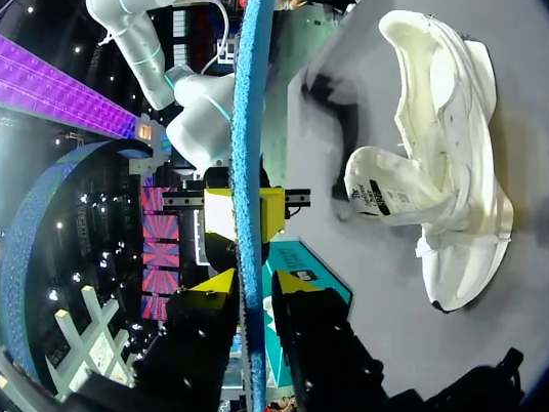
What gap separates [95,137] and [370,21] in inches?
248.70

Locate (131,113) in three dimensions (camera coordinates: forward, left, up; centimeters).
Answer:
(530.2, 450.9, 287.0)

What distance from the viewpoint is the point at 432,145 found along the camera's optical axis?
0.521 ft

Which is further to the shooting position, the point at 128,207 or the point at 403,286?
the point at 128,207

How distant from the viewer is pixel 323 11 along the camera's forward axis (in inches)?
67.16

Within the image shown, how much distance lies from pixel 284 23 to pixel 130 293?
28.734 feet

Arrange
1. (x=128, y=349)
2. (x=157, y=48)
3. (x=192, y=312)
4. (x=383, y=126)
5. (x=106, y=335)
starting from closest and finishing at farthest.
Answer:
(x=192, y=312)
(x=383, y=126)
(x=157, y=48)
(x=106, y=335)
(x=128, y=349)

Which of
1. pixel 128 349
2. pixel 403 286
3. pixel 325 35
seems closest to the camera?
pixel 403 286

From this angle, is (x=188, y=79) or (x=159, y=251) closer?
(x=188, y=79)

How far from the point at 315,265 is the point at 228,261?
375 millimetres

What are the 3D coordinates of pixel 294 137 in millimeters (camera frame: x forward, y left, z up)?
(776, -75, 252)

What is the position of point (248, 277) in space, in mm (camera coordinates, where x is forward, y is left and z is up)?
(72, 9, -25)

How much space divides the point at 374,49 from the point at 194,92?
1.184 ft

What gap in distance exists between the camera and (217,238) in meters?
0.21

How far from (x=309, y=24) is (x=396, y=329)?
3.21m

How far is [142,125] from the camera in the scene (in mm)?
5648

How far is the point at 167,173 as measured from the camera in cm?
618.4

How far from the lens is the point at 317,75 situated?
1.770 ft

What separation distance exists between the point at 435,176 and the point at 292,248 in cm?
54.9

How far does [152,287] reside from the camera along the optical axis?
20.416ft

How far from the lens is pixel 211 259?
8.35 inches

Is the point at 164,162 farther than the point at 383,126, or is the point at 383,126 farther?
the point at 164,162

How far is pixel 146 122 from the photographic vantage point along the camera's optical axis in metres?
5.70
